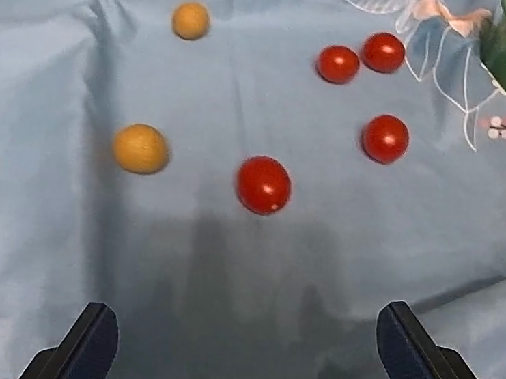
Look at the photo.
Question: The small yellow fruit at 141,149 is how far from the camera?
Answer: about 19.8 centimeters

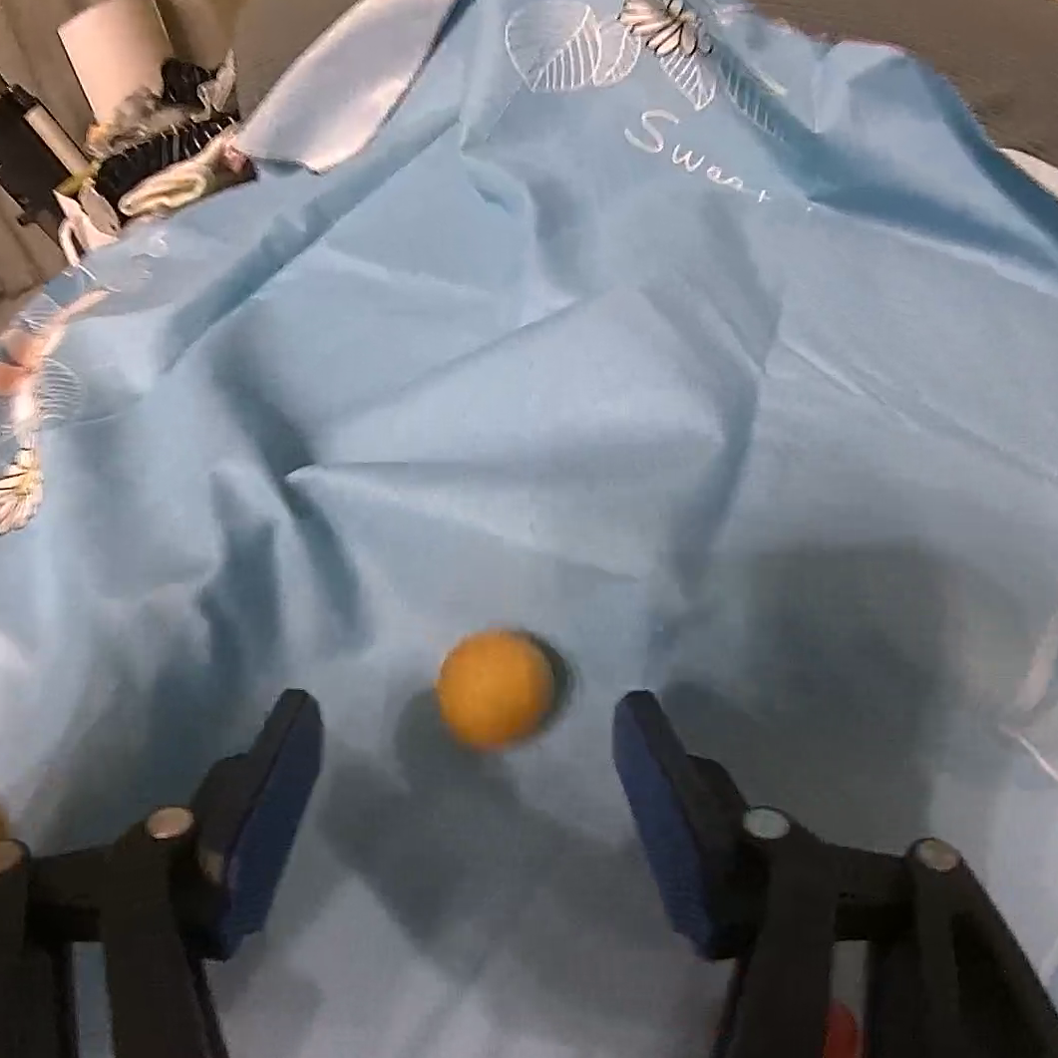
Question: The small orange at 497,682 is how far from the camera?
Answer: about 13.0 centimeters

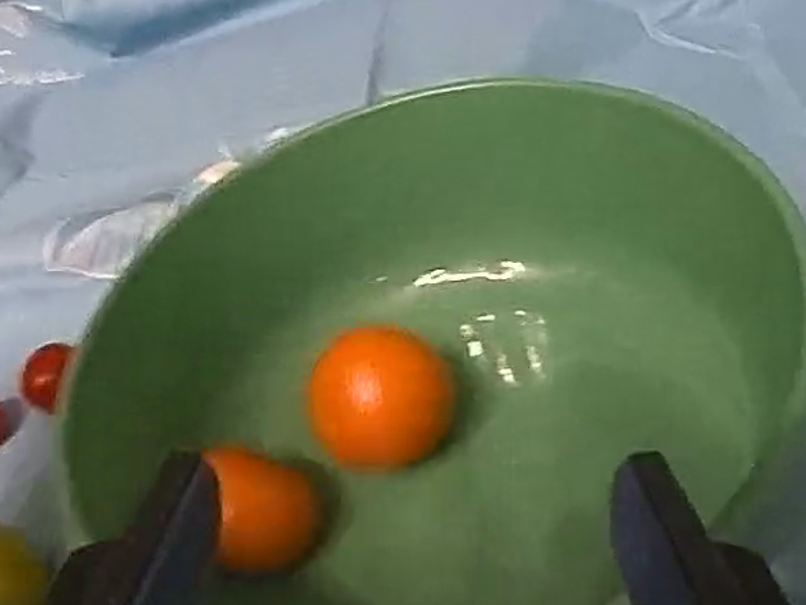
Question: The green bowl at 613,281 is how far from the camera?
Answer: about 28.5 centimeters

